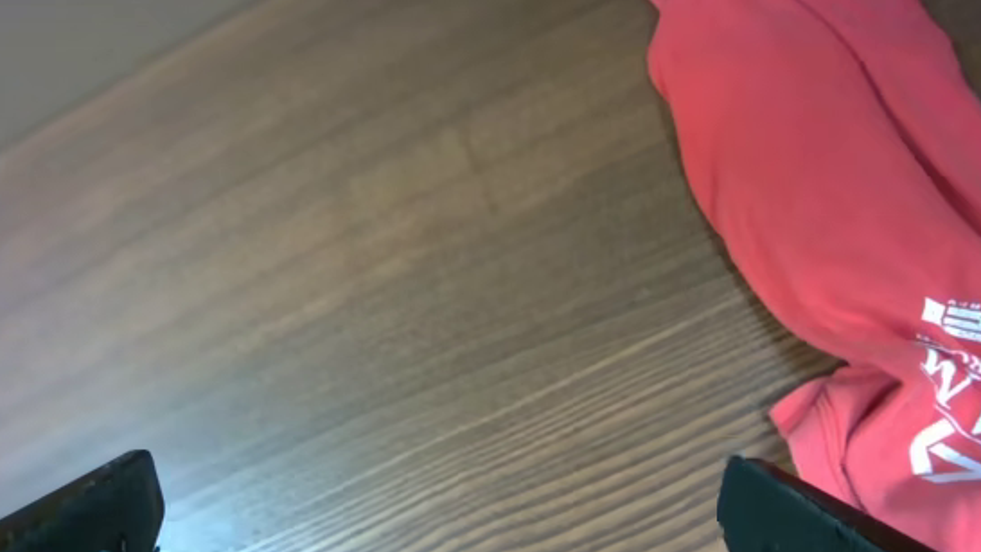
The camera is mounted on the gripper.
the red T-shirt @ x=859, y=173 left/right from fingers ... 8.9 in right.
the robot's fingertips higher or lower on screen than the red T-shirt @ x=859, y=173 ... Lower.
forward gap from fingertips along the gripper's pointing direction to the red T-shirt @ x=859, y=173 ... 9.7 in.
